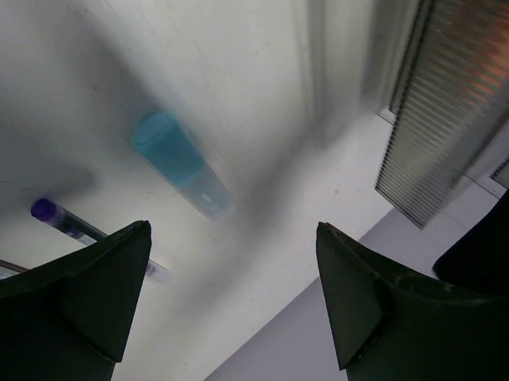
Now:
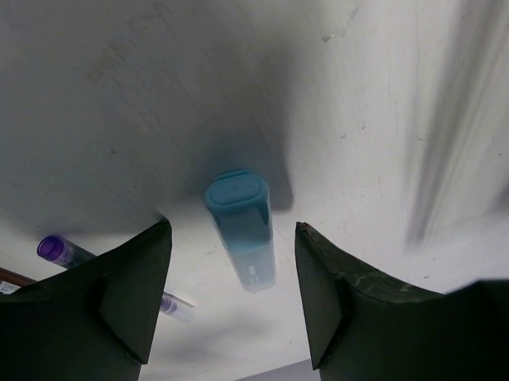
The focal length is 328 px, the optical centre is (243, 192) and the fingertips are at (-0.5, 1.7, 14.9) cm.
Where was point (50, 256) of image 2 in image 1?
[44, 216]
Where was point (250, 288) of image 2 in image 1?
[216, 218]
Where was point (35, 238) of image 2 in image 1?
[24, 207]
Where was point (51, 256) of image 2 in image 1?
[45, 217]
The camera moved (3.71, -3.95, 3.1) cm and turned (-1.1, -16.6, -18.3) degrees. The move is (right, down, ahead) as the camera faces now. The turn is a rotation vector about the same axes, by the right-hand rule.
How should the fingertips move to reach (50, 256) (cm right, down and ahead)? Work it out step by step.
Same point in image 1: (44, 216)
Lens distortion: small
With the camera's turn undone = (44, 216) rotated by (1.1, 16.6, 18.3) degrees = (159, 165)
Parallax in x = 159 - 50 = 109 px
Pixels from centre = 159 - 243 = -84 px
Depth = (focal length × move right - pixels from centre × move ahead) / parallax = (328 × 3.71 - (-84) × 3.1) / 109 = (1216.88 - (-260.4)) / 109 = 1477.28 / 109 = 13.6 cm
Right of the camera = (x - centre x) × depth / focal length = (50 - 243) × 13.6 / 328 = -8.0 cm
Down from the camera = (y - centre y) × depth / focal length = (256 - 192) × 13.6 / 328 = 2.7 cm
Offset = (right, down, depth) - fingertips = (-8.0, 2.7, 13.6) - (-0.5, 1.7, 14.9) = (-7.5, 1.0, -1.3) cm
Between the fingers? no
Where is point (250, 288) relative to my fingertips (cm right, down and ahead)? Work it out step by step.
Same point in image 1: (216, 218)
Lens distortion: small
With the camera's turn undone = (216, 218) rotated by (1.1, 16.6, 18.3) degrees = (304, 217)
Parallax in y = 217 - 288 = -71 px
Pixels from centre = 217 - 192 = 25 px
Depth = (focal length × move down - pixels from centre × move ahead) / parallax = (328 × (-3.95) - 25 × 3.1) / (-71) = (-1295.6 - 77.5) / (-71) = -1373.1 / (-71) = 19.3 cm
Right of the camera = (x - centre x) × depth / focal length = (250 - 243) × 19.3 / 328 = 0.4 cm
Down from the camera = (y - centre y) × depth / focal length = (288 - 192) × 19.3 / 328 = 5.6 cm
Offset = (right, down, depth) - fingertips = (0.4, 5.6, 19.3) - (-0.5, 1.7, 14.9) = (0.9, 3.9, 4.4) cm
Between the fingers? no
